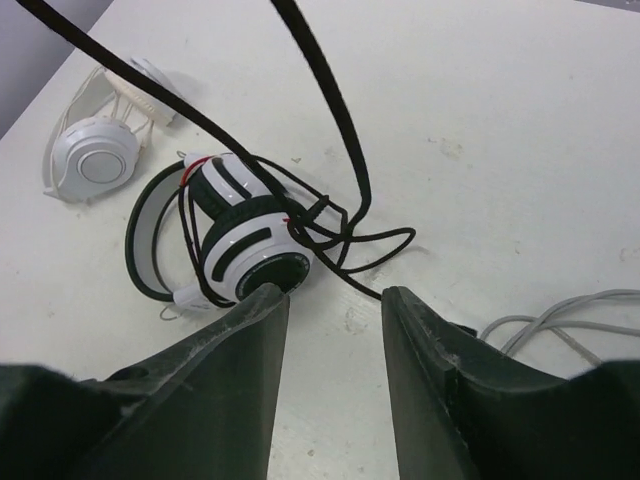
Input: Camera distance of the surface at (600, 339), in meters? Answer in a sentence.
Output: In this image, the depth of the surface at (600, 339) is roughly 0.316 meters.
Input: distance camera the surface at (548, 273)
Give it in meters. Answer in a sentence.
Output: The distance between the camera and the surface at (548, 273) comes out to 0.345 meters.
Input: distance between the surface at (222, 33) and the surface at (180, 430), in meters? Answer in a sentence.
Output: The distance of the surface at (222, 33) from the surface at (180, 430) is about 0.607 meters.
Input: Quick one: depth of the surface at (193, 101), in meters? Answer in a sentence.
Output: The surface at (193, 101) has a depth from the camera of 0.548 meters.
